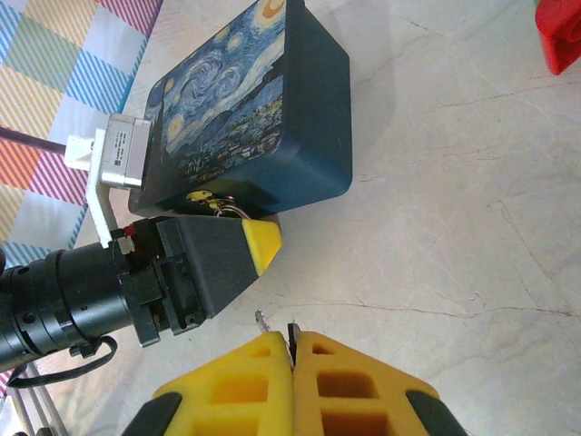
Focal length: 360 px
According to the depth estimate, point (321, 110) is 219 millimetres from the camera.
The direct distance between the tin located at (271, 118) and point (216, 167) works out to 47 millimetres.
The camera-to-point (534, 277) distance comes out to 160 millimetres.
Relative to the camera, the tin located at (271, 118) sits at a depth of 193 millimetres.
